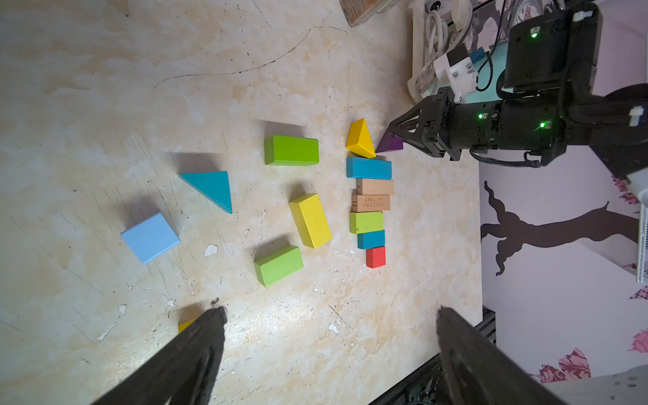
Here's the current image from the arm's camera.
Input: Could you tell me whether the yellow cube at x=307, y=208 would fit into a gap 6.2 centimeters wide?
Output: Yes.
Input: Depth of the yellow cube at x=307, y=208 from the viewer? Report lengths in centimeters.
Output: 28
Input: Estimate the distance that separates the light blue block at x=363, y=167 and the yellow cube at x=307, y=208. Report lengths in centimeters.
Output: 12
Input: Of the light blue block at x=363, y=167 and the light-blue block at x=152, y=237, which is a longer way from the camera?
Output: light blue block
